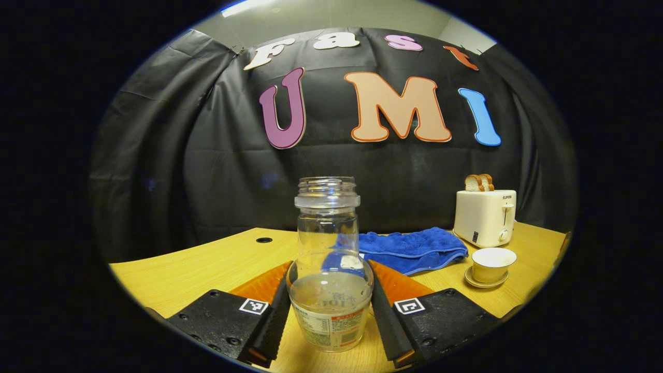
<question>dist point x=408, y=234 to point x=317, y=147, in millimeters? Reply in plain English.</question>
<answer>The estimated distance from point x=317, y=147 to point x=408, y=234 is 398mm.</answer>
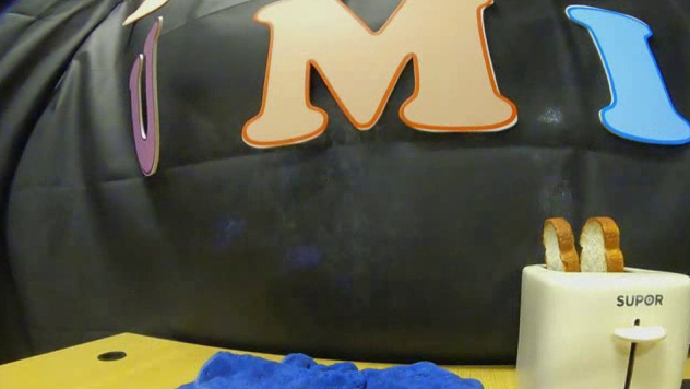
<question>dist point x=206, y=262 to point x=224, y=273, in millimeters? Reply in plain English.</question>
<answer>The estimated distance from point x=224, y=273 to point x=206, y=262 is 40mm.</answer>
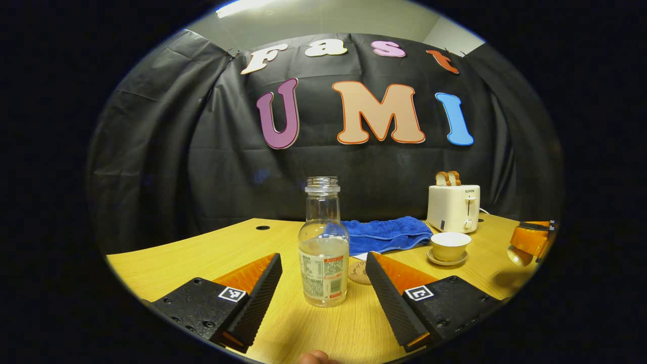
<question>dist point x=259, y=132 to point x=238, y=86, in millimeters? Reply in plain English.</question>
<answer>The estimated distance from point x=238, y=86 to point x=259, y=132 is 403mm.</answer>
